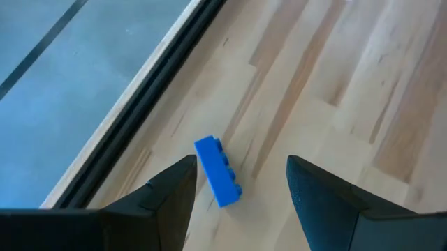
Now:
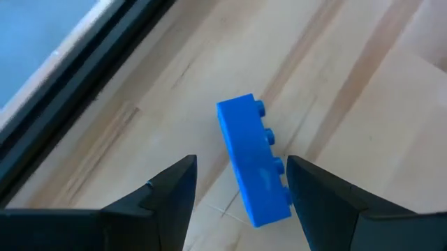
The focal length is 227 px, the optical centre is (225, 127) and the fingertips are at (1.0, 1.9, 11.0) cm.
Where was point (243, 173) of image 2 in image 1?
[212, 180]
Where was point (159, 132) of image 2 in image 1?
[165, 164]
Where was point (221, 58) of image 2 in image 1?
[198, 114]
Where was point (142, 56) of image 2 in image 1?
[152, 118]
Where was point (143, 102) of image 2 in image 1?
[155, 146]
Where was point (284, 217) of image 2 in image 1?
[236, 200]
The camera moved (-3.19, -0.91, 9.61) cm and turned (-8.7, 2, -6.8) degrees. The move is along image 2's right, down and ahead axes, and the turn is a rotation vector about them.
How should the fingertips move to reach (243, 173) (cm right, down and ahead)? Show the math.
Same point in image 1: (212, 180)
Lens distortion: small
With the camera's turn undone = (212, 180) rotated by (8.7, -2, 6.8) degrees = (200, 142)
Disparity in x = 200 − 243 = -43 px
Pixels from centre = 200 − 225 = -25 px
Depth = (focal length × move right − pixels from centre × move ahead) / disparity = (227 × (-3.19) − (-25) × 9.61) / (-43) = (-724.13 − (-240.25)) / (-43) = -483.88 / (-43) = 11.3 cm
Right of the camera = (x − centre x) × depth / focal length = (243 − 225) × 11.3 / 227 = 0.9 cm
Down from the camera = (y − centre y) × depth / focal length = (173 − 127) × 11.3 / 227 = 2.3 cm
From the fingertips = (right, down, depth) − fingertips = (0.9, 2.3, 11.3) − (1.0, 1.9, 11.0) = (-0.1, 0.4, 0.3) cm
Would closing now pinch that exact spot? yes
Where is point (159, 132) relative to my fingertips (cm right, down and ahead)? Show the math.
Same point in image 1: (165, 164)
Lens distortion: small, but there's too little parallax to triangulate reliably
Depth by eye ≈ 14.6 cm
Right of the camera = (x − centre x) × depth / focal length = (159 − 225) × 14.6 / 227 = -4.2 cm
Down from the camera = (y − centre y) × depth / focal length = (132 − 127) × 14.6 / 227 = 0.3 cm
From the fingertips = (right, down, depth) − fingertips = (-4.2, 0.3, 14.6) − (1.0, 1.9, 11.0) = (-5.2, -1.6, 3.6) cm
Would closing now pinch that exact spot? no
